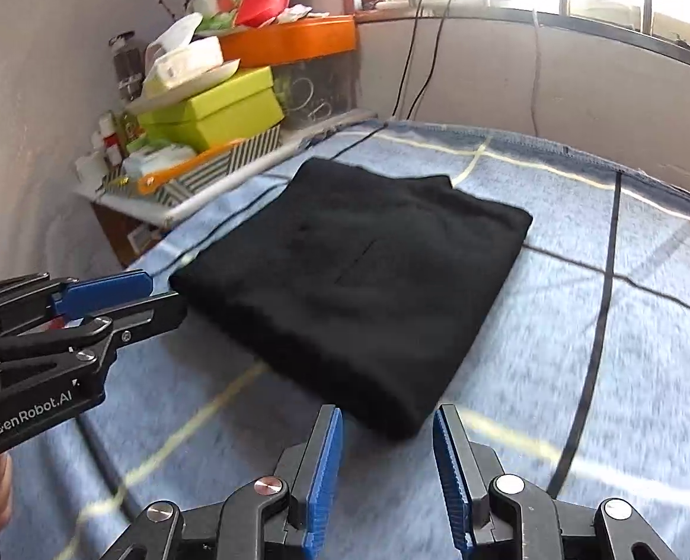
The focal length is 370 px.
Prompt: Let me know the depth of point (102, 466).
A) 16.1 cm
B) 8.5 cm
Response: A

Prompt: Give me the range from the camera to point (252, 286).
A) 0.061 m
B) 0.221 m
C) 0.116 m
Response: B

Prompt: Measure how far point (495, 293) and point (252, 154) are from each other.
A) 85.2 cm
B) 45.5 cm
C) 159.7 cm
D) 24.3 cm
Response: B

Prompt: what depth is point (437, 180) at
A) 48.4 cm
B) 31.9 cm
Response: B

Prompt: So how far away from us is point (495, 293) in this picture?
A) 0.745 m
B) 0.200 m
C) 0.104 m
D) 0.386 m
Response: B

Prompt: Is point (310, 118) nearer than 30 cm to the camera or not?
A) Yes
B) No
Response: B

